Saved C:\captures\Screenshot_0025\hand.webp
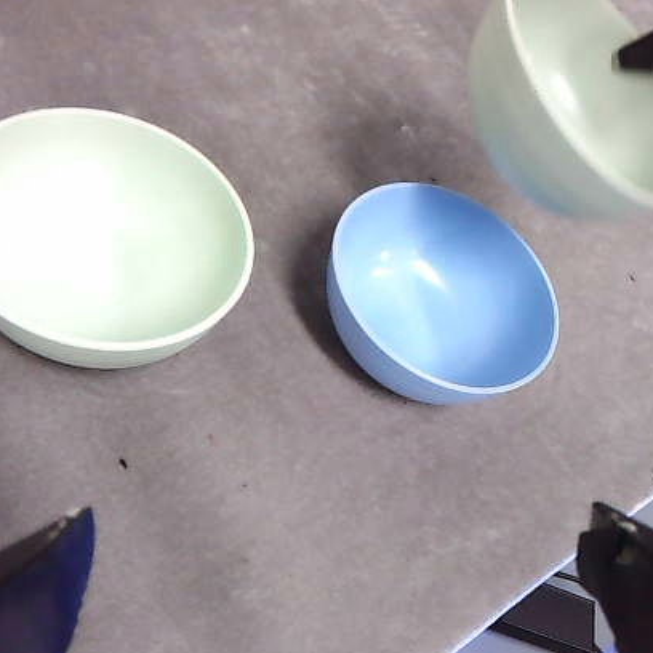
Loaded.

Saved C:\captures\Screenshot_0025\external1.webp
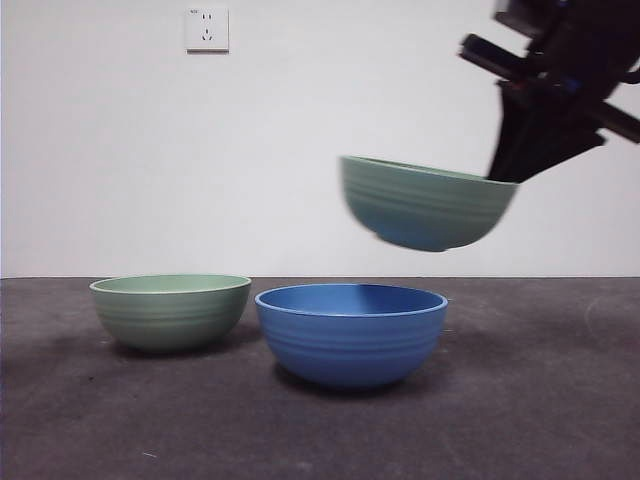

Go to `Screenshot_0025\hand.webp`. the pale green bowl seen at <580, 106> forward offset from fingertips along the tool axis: 34.0 cm
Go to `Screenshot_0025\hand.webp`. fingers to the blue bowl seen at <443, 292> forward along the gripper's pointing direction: 32.7 cm
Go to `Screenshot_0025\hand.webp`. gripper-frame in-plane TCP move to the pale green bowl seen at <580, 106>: 13.9 cm right, 7.4 cm up
